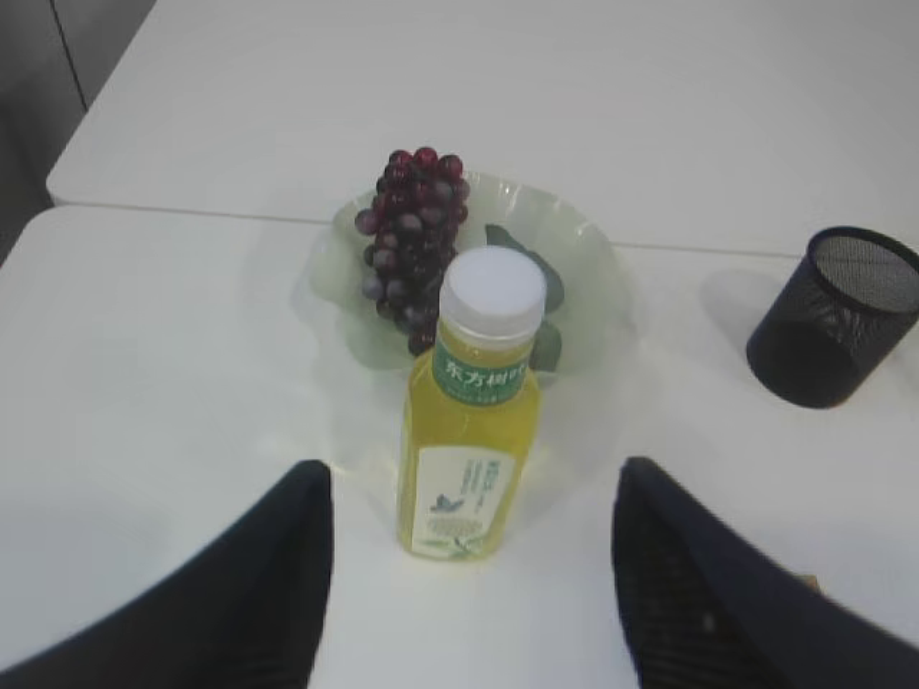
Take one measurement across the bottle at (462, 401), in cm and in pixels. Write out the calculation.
Physical span ~ 5.6 cm
Edges: (407, 396), (537, 410)
Apparent span = sqrt((537 - 407)**2 + (410 - 396)**2) = 131 px
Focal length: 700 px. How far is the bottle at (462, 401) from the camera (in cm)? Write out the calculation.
Distance from the camera = focal length * physical span / apparent span = 700 * 5.6 / 131 = 29.9 cm
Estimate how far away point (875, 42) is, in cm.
90.9
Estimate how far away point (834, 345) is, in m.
0.45
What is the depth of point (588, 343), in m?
0.48
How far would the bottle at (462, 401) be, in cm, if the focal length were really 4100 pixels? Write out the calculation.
Distance from the camera = focal length * physical span / apparent span = 4100 * 5.6 / 131 = 175.3 cm
